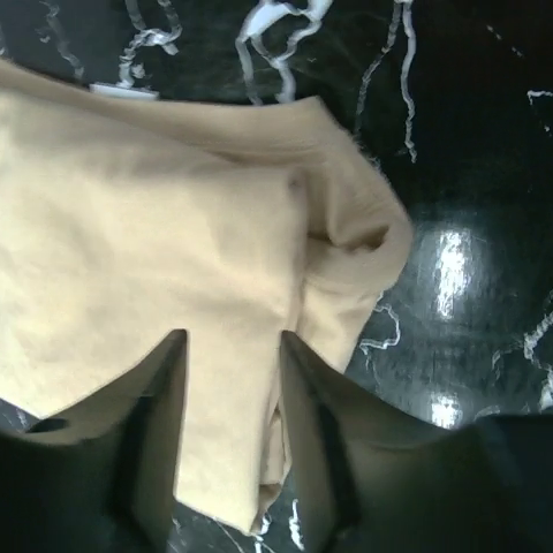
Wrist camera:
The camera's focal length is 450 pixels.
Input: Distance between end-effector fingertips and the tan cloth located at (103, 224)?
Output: approximately 7.9 cm
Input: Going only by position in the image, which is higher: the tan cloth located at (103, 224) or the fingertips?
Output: the tan cloth located at (103, 224)
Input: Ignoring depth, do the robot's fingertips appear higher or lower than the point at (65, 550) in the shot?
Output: higher
